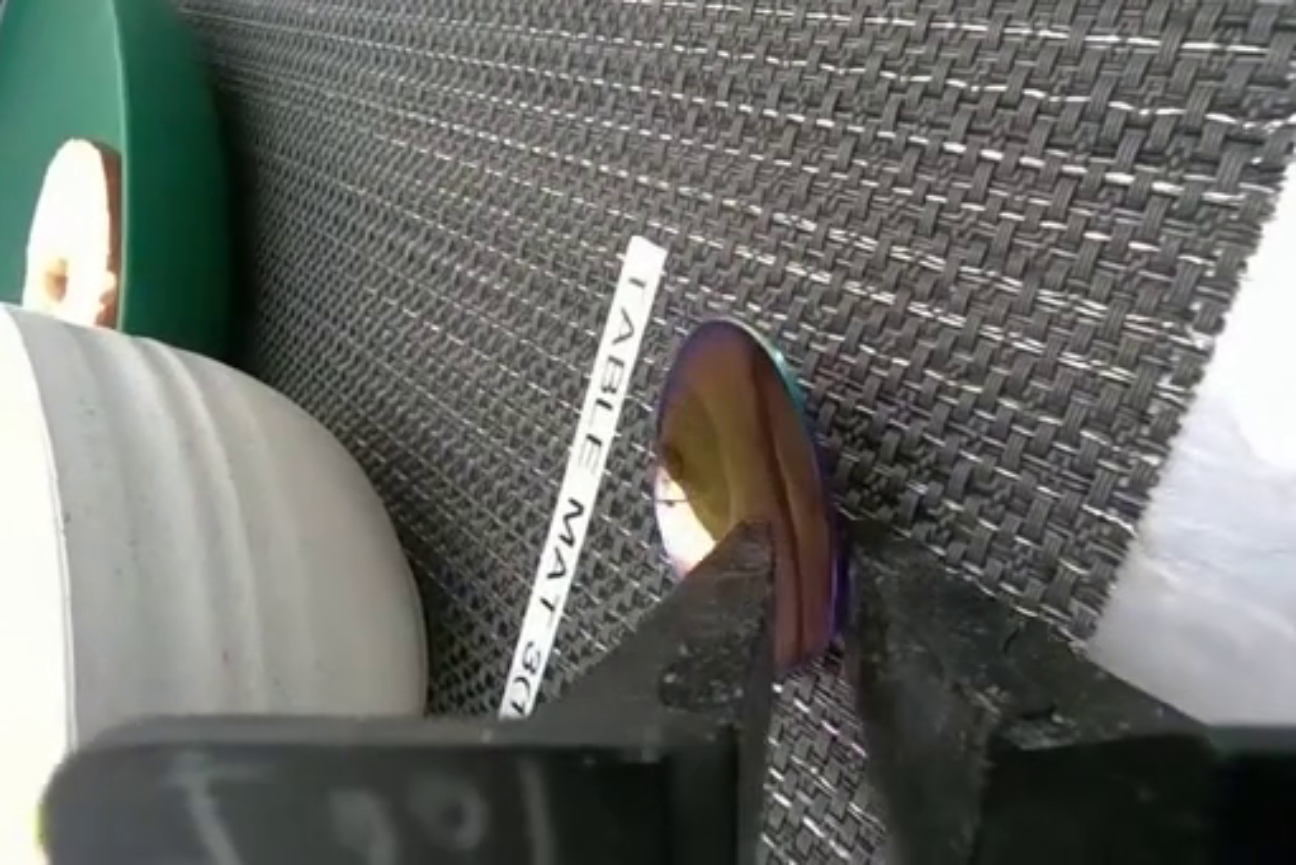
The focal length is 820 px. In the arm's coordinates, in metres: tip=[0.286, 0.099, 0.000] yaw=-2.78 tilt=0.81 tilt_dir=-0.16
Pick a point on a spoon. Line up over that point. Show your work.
Spoon: pixel (749, 473)
Spot straight below the gripper: (852, 543)
Offset right in the image ≈ -0.006 m
Offset up in the image ≈ 0.011 m
Image right, in the arm's axes = (cos(yaw), sin(yaw)) = (cos(-2.78), sin(-2.78)) = (-0.935, -0.354)
Image up, in the arm's axes = (-sin(yaw), cos(yaw)) = (0.354, -0.935)
Move = offset right × image right + offset up × image up = -0.006 × (-0.935, -0.354) + 0.011 × (0.354, -0.935) = (0.010, -0.008) m
Target = tip + move = (0.286, 0.099) + (0.010, -0.008) = (0.296, 0.091) m
Distance to move = √(0.010² + (-0.008)²) = 0.013 m
Lined up before moving (within 0.02 m)? 0.013 < 0.02, so yes
